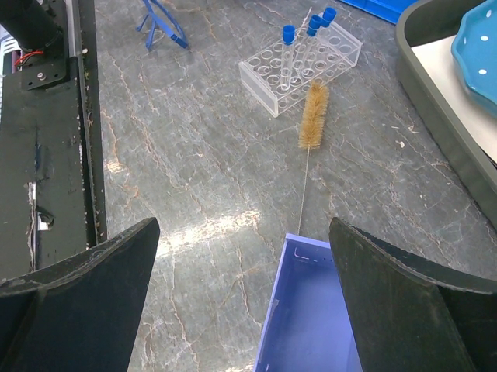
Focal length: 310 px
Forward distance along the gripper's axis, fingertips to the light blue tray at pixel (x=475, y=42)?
24.7 cm or so.
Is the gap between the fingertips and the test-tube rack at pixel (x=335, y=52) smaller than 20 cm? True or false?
false
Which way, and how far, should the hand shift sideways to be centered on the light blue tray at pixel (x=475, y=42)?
Should be 25.0 cm right.
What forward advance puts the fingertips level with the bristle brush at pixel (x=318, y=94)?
Estimated 23.3 cm.
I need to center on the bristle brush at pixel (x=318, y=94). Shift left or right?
My answer: right.
